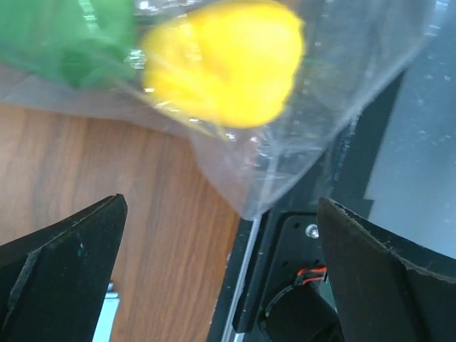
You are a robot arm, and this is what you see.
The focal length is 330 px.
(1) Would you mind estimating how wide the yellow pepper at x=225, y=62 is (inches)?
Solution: 3 in wide.
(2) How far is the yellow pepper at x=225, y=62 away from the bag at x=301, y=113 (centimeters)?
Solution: That's roughly 13 cm.
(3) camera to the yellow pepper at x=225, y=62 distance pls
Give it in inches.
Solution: It's 7 in away.
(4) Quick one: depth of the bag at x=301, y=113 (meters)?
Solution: It's about 0.28 m away.
